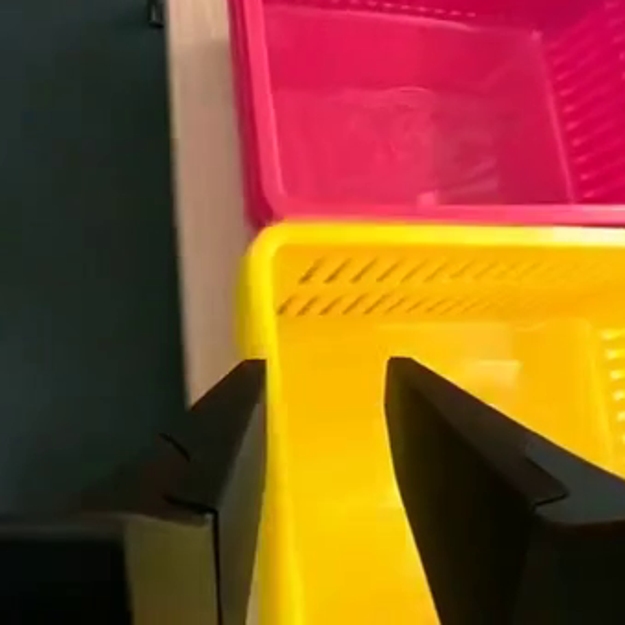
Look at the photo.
Suppose you drive the end effector forward by 30 centimetres. Would you still come up short of the red basket at (474, 91)? Reply YES or NO. Answer: NO
How far must the arm move sideways so the gripper is aligned with the yellow basket at (605, 329)? Answer: right 10.3 centimetres
how much to move the arm left or right and up or down so it lines up with the red basket at (474, 91) Answer: right 6.5 centimetres, up 4.8 centimetres
How far away does the yellow basket at (605, 329) sit from the point where this was shot? Answer: about 21.3 centimetres
